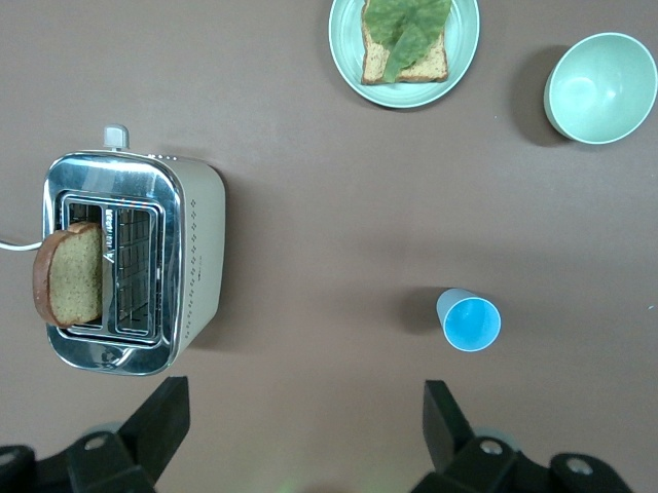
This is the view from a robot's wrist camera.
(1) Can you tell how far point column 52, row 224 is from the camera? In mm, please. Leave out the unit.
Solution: 428
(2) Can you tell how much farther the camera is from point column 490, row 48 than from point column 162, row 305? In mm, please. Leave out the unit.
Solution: 110
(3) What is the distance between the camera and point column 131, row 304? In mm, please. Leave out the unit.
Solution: 477
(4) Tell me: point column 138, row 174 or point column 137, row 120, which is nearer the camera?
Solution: point column 138, row 174
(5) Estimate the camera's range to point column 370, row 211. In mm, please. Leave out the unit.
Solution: 595
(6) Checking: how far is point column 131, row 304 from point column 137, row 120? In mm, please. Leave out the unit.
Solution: 278
